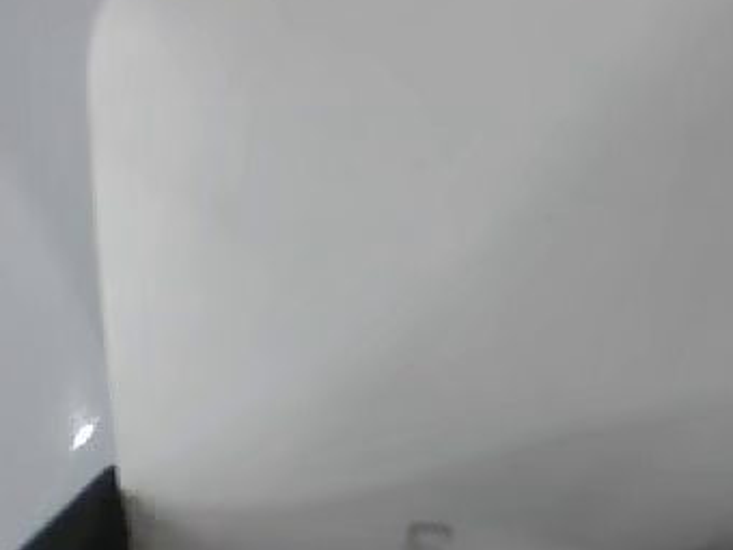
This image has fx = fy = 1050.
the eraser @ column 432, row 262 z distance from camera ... 97 millimetres
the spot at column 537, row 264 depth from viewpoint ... 96 millimetres
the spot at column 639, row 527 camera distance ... 101 millimetres
